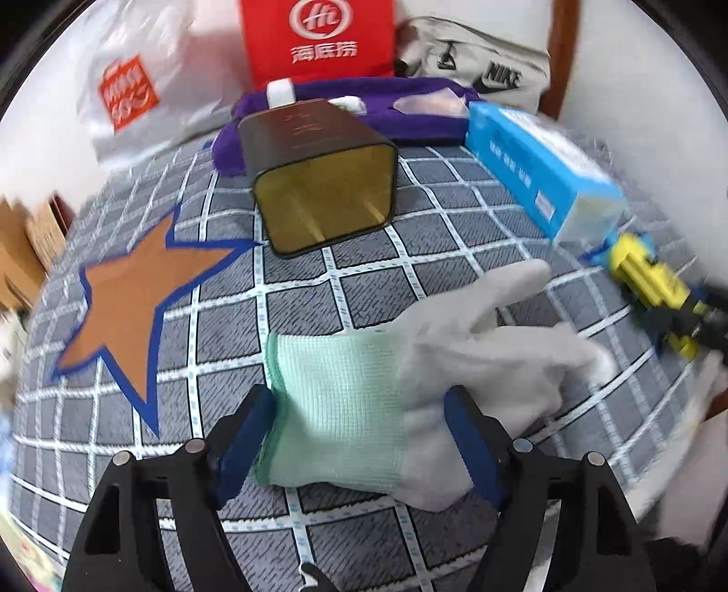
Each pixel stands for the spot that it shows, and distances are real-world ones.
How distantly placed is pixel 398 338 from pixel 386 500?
0.232 feet

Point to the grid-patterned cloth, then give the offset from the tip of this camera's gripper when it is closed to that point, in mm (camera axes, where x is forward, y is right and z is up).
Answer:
(364, 283), offset (23, 3, 53)

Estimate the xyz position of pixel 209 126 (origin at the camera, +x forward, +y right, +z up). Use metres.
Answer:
(0.290, -0.217, 0.273)

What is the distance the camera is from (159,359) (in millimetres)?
128

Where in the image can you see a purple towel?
(371, 129)

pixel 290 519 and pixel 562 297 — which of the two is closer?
pixel 290 519

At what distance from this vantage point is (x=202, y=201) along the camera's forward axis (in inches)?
7.60

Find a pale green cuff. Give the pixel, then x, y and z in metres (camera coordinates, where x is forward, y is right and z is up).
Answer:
(336, 401), at (0.110, -0.009, -0.034)

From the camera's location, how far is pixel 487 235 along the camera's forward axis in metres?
0.176

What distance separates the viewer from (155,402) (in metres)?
0.116

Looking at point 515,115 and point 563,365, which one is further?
point 515,115

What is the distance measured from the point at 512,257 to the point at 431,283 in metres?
0.066

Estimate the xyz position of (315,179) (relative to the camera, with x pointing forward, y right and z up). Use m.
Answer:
(0.129, -0.022, 0.070)

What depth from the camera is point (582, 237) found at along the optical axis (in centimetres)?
17.3

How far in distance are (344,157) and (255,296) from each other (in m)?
0.089

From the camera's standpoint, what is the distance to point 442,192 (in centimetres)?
20.1

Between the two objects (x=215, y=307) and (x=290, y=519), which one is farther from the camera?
(x=215, y=307)

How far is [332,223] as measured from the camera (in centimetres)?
15.9

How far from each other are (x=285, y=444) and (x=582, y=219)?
241 mm

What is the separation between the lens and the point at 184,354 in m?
0.131
